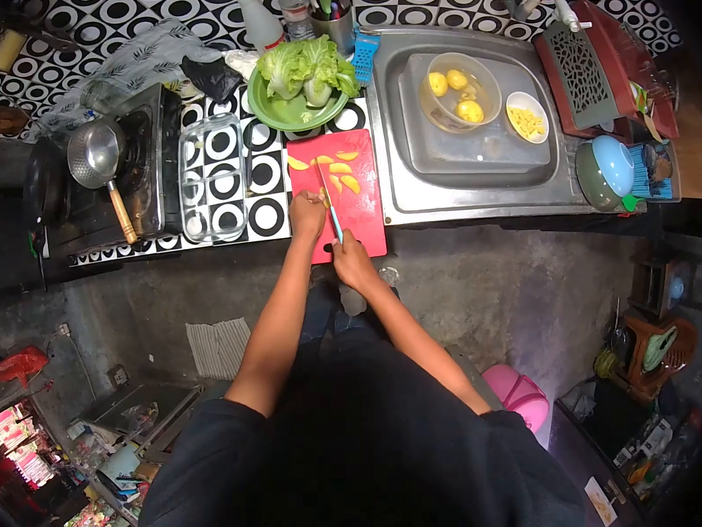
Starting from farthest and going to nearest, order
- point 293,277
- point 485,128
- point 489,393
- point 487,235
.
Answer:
point 487,235 → point 489,393 → point 485,128 → point 293,277

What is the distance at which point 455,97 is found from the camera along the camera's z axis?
18.38 inches

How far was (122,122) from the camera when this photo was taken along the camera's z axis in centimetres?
43.8

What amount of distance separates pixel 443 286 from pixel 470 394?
1.16 m

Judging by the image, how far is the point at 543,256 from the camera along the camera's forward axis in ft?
4.55

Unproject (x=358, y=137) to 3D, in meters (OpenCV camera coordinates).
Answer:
(0.020, -0.272, 0.541)

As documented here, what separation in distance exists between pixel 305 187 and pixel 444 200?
0.30 m

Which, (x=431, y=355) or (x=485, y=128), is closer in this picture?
(x=431, y=355)

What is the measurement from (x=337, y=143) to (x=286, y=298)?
1.151 ft

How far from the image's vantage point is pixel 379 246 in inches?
22.66

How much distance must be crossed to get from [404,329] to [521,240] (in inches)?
54.18

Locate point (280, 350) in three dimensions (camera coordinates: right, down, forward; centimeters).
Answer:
(-9.7, 12.2, 35.6)

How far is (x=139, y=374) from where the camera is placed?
61.33 inches

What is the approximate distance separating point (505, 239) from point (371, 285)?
1.30 metres

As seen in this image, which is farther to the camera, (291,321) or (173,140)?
(173,140)

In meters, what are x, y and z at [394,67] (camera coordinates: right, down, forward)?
(0.118, -0.479, 0.534)

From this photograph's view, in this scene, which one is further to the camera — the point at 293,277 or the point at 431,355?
the point at 293,277

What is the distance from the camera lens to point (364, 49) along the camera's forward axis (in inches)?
18.85

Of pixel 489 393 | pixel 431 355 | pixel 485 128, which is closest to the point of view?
pixel 431 355

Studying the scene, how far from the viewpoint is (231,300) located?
1.51m

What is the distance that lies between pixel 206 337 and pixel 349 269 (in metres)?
1.44

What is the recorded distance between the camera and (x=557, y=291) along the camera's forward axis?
1.43 metres

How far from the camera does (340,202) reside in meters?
0.57
